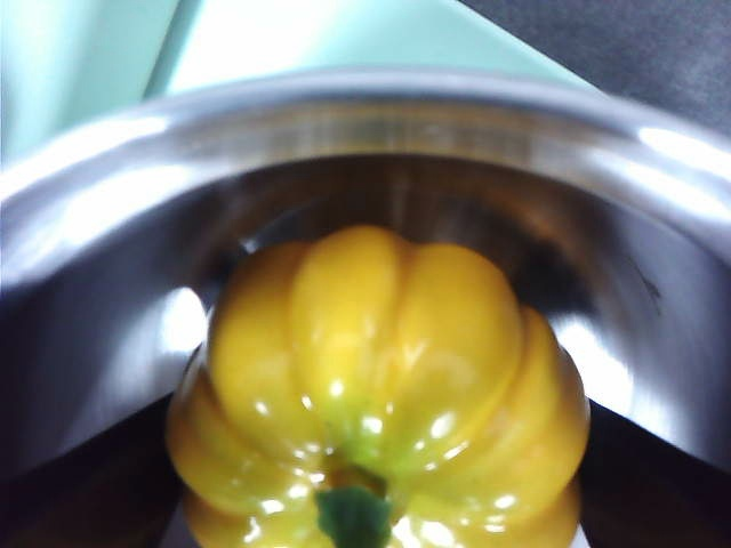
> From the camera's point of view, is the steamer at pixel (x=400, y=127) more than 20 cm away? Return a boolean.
False
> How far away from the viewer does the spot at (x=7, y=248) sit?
About 8.9 cm.
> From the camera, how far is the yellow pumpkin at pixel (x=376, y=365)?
It's roughly 7.5 cm from the lens.
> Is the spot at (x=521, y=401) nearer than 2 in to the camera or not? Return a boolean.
False
